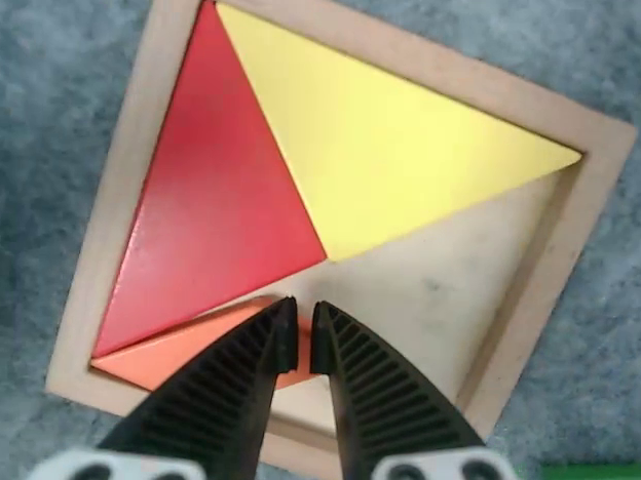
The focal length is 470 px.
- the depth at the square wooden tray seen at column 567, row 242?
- Approx. 4.9 inches.
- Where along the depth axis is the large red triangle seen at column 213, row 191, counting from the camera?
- Approx. 4.7 inches.
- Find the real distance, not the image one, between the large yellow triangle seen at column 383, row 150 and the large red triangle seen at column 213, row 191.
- Approx. 1.7 inches.
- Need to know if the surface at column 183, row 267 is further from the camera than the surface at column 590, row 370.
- No.
